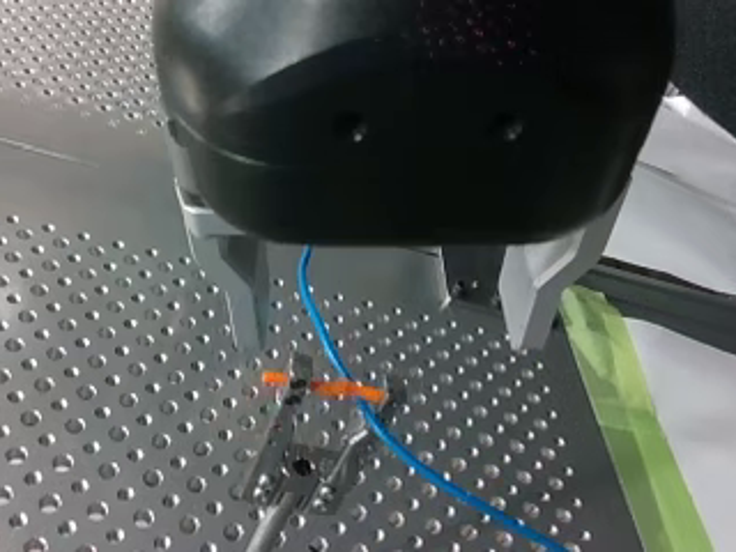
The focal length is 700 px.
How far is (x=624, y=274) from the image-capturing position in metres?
0.599

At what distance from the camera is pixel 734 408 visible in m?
0.510

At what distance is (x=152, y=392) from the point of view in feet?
1.169

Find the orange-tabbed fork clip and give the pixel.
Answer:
(325, 392)

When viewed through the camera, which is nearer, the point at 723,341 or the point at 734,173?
the point at 723,341

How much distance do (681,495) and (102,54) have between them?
525mm

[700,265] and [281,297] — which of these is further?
[700,265]

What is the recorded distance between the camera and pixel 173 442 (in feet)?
1.094

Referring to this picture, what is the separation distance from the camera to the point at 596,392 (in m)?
0.469

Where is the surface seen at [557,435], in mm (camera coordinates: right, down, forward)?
(115, 97, 427)

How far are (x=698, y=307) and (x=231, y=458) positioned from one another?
0.441 meters

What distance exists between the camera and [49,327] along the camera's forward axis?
1.171 ft

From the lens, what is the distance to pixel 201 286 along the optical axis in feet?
1.360

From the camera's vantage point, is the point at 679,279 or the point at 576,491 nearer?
the point at 576,491

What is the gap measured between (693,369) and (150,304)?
0.388 metres

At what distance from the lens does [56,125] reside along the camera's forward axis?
477mm

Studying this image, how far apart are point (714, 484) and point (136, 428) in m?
0.352

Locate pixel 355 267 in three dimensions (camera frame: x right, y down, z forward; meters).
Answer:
(-0.009, -0.005, 0.478)

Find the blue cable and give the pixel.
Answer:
(394,442)
